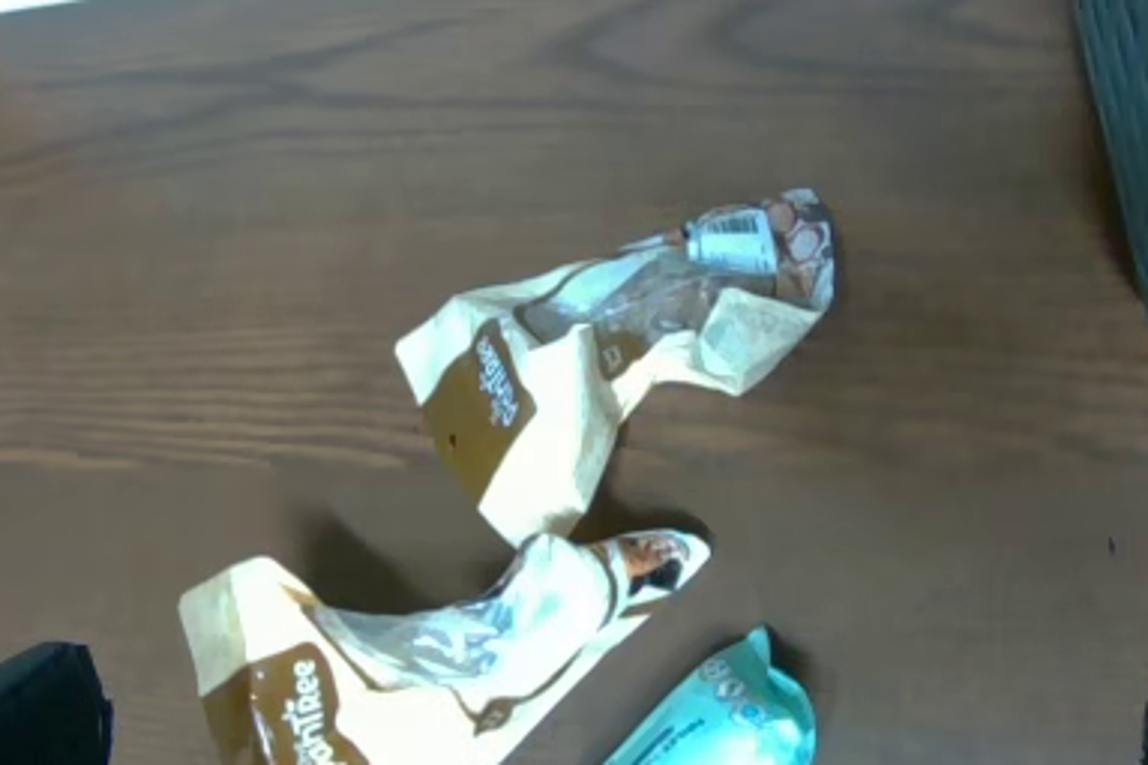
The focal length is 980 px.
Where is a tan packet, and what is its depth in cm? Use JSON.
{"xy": [541, 355], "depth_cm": 42.7}
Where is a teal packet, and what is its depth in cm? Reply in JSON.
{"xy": [720, 748], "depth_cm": 35.6}
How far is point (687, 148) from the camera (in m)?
0.52
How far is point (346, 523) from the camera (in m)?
0.48
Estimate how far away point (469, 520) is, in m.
0.47
